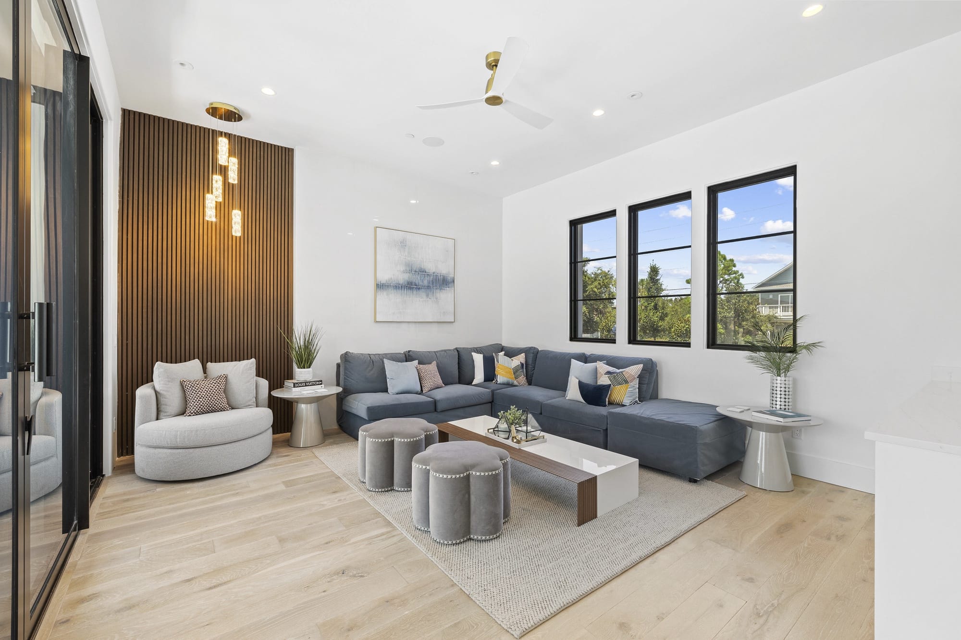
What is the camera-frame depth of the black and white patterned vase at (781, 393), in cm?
336.3
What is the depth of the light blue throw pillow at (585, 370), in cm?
445.7
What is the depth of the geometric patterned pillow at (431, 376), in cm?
490.2
